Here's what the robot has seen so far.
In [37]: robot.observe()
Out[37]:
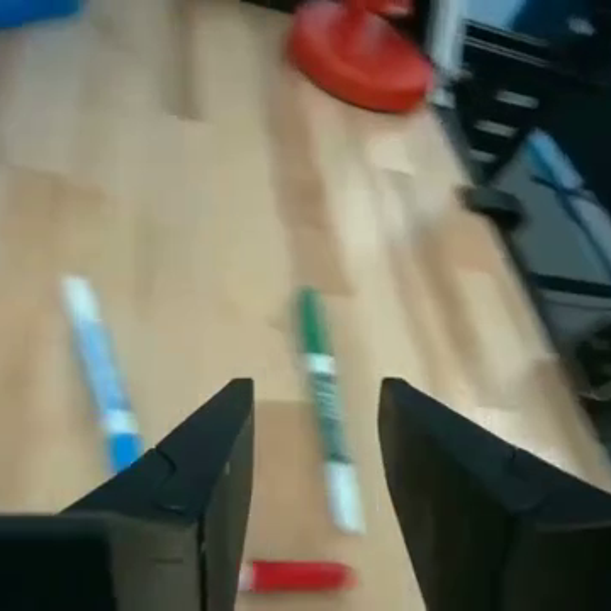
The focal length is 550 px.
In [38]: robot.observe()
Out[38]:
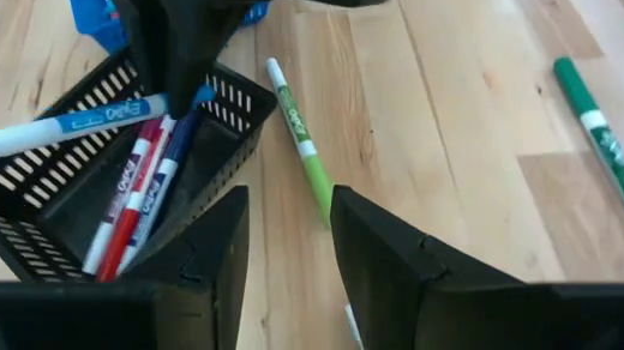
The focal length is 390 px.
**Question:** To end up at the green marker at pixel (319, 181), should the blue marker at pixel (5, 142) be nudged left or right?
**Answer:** right

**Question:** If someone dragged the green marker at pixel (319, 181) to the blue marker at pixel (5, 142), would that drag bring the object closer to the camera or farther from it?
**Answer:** closer

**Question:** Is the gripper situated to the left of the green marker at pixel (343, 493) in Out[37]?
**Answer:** yes

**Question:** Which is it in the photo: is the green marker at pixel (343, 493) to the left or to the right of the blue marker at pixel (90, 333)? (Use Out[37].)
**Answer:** right

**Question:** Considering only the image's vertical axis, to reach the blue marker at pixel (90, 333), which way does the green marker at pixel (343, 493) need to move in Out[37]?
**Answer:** up

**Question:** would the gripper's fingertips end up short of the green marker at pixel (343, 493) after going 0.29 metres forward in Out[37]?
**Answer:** no

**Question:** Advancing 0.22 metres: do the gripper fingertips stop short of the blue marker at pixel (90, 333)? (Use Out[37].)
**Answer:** no

